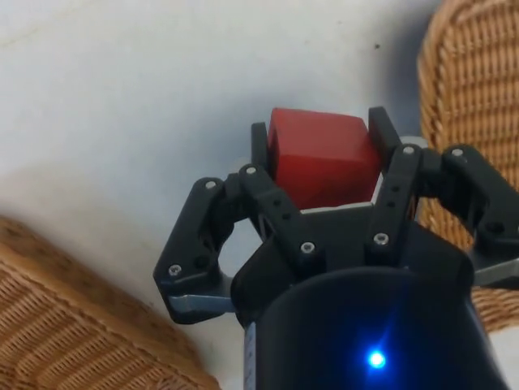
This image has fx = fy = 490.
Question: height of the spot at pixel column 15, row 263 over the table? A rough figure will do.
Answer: Its height is 6 cm.

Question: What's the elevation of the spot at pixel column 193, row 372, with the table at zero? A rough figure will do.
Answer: It's 6 cm up.

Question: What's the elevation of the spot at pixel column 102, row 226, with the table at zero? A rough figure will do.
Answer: Its height is 0 cm.

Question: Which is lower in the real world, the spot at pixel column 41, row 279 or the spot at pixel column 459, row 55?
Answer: The spot at pixel column 459, row 55 is lower.

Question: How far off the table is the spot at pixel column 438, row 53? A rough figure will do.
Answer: It's 7 cm up.

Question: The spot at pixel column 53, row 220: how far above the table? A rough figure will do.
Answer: It's 0 cm up.

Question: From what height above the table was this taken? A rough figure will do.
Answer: The camera is at 32 cm.

